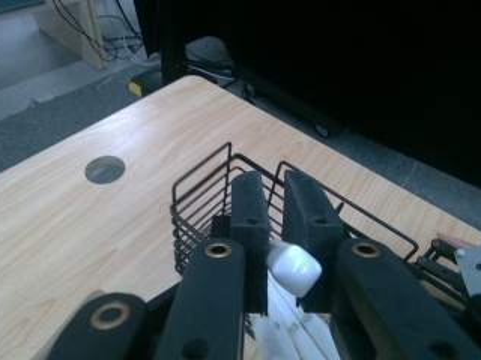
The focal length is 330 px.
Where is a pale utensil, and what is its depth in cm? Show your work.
Location: (292, 270)
Edge pixels: (271, 249), (313, 285)
Size in pixels = sqrt((313 - 271)^2 + (285 - 249)^2) = 55 px
Physical size: about 1.3 cm
Distance = focal length * physical size / size in pixels = 330 * 1.3 / 55 = 7.8 cm
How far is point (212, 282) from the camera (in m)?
0.061
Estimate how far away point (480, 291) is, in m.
0.237
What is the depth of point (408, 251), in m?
0.387
